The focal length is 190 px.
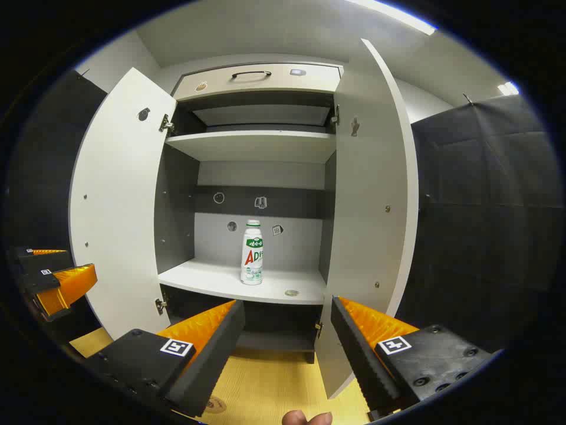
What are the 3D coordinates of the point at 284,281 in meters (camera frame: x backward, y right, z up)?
(-0.562, 0.005, -0.247)

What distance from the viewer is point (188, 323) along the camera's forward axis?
9.3 cm

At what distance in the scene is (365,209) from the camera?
252 mm

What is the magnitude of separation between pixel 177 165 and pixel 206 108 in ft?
0.768

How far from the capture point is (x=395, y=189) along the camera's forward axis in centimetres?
17.2

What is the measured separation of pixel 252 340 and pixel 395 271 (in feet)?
1.752

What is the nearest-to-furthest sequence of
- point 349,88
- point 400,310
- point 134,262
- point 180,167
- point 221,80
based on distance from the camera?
point 349,88 → point 134,262 → point 221,80 → point 180,167 → point 400,310

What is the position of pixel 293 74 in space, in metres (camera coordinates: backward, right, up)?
(-0.403, 0.029, 0.449)

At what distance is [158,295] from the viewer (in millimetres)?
418

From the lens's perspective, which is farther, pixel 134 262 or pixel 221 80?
pixel 221 80

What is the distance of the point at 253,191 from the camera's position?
0.712 meters

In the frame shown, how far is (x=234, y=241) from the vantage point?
0.719m

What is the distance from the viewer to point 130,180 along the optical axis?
313 mm

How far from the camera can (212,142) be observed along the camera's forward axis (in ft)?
1.533

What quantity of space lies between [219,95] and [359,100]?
0.389m

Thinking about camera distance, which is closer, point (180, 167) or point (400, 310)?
point (180, 167)

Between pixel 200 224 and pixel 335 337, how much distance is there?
2.144ft

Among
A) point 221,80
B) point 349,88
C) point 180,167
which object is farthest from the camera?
point 180,167

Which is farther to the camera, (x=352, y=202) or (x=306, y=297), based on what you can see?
(x=306, y=297)

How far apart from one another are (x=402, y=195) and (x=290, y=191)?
0.565 m

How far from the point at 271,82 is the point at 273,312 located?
34.15 inches

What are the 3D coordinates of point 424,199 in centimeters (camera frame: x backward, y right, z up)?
(-87.3, 82.7, 9.4)

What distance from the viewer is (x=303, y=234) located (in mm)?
717
